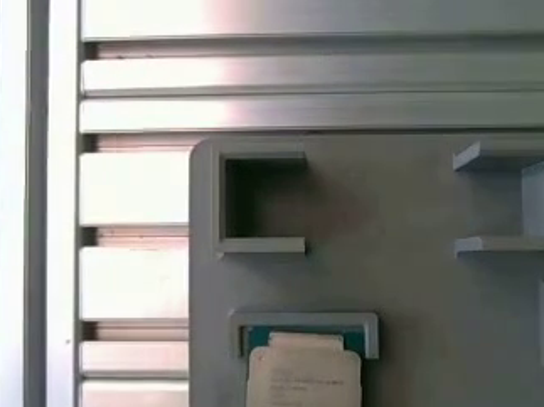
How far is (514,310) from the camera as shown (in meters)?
0.266

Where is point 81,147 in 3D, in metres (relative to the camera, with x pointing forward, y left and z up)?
(0.289, 0.082, 0.024)

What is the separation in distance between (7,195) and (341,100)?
14.8 centimetres

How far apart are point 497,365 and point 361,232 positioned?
7.6 centimetres

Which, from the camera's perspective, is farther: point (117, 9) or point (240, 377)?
point (117, 9)

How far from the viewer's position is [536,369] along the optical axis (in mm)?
264

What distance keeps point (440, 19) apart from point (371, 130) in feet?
0.181

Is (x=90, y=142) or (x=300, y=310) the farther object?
(x=90, y=142)

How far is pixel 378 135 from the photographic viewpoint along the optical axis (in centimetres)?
27.5

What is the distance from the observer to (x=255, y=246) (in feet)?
0.765

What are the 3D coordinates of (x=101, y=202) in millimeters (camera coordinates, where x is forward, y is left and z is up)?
(284, 72, 0)

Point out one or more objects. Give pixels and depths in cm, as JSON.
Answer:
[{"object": "cpu", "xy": [304, 394], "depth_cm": 25.2}]

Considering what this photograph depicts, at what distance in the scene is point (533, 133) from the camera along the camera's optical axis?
276mm

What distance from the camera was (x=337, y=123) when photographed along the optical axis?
0.921 feet

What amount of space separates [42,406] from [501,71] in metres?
0.240

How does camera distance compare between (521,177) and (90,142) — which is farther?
(90,142)

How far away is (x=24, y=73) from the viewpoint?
28.8cm

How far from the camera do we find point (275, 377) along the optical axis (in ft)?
0.830
